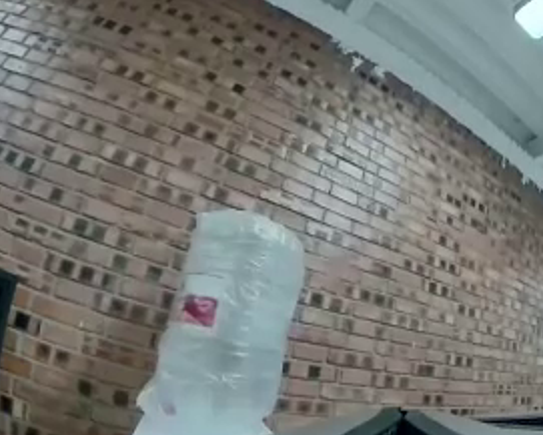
1. Is the spot at pixel (477, 143) in excess of 2 metres from the lens? True or false?
False.
2. Given the spot at pixel (163, 361) and the spot at pixel (497, 3), return the one farther from the camera.
That would be the spot at pixel (497, 3).
3. What's the distance between the spot at pixel (529, 317) and the spot at pixel (215, 425)?
Just about 1.72 metres.
4. Report the depth value at the spot at pixel (379, 143).
Looks like 1.28 metres.
5. Farther one, the spot at pixel (215, 425) or the spot at pixel (529, 317)?
It would be the spot at pixel (529, 317).
6. So how far away from us is the spot at pixel (515, 51) in this picture?
It's about 1.37 metres away.
